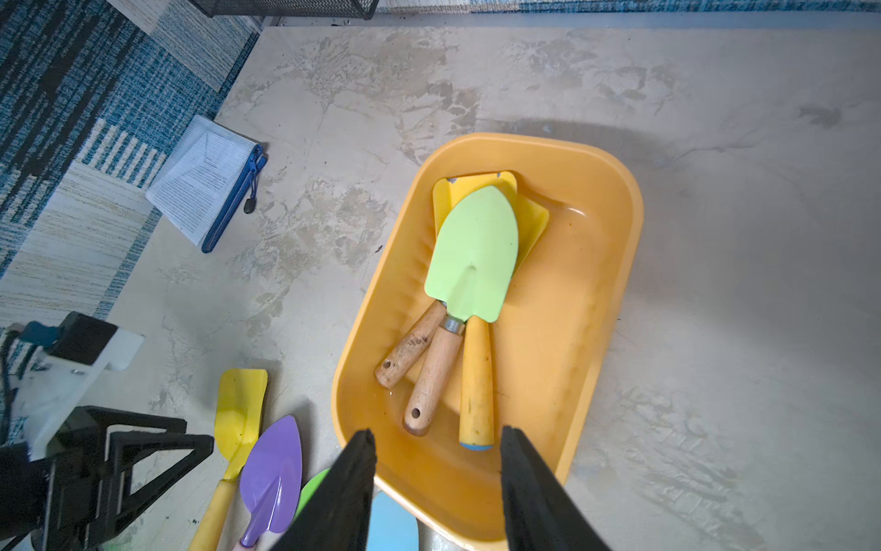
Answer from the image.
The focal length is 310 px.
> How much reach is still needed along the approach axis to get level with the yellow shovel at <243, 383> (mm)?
approximately 190mm
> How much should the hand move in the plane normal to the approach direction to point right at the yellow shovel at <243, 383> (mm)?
left 213mm / down 166mm
